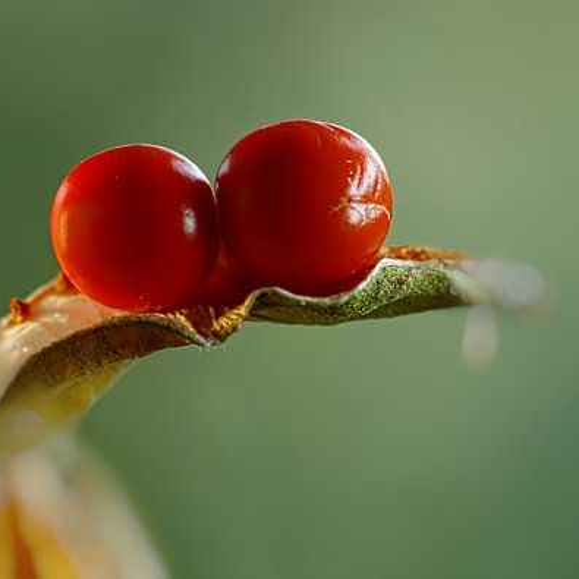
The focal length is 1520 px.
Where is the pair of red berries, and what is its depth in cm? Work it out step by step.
Location: (227, 229)
Endpoints: (54, 241), (389, 197)
Apparent size = √((389 − 54)² + (241 − 197)²) = 338 px
Actual size ≈ 1.4 cm
Distance = focal length × actual size ÷ apparent size = 1520 × 1.4 ÷ 338 = 6.3 cm
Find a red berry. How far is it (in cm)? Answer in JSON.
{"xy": [302, 204], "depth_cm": 6.2}
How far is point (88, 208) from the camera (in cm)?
6.4
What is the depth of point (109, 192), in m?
0.064
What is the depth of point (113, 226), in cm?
6.3
